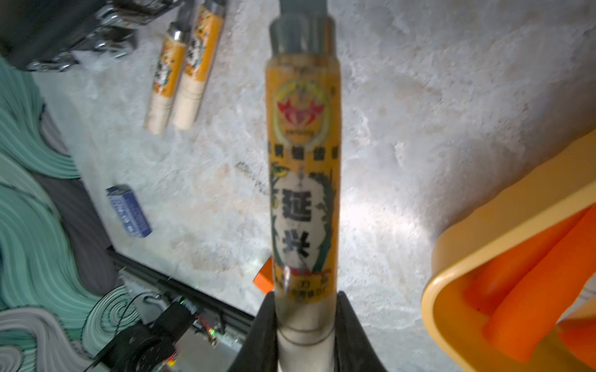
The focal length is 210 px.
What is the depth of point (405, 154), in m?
0.18
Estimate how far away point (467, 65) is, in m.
0.15
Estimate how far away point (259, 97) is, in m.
0.22
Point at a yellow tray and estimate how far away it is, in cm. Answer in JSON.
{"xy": [532, 214], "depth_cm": 10.7}
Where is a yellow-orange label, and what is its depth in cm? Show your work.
Pixel: (209, 22)
Edge pixels: (190, 40), (216, 47)
Size in the image = sqrt((216 - 190)^2 + (47 - 40)^2) = 27 px
Real size ≈ 2.6 cm
Depth = focal length * real size / size in the image = 210 * 2.6 / 27 = 20.2 cm
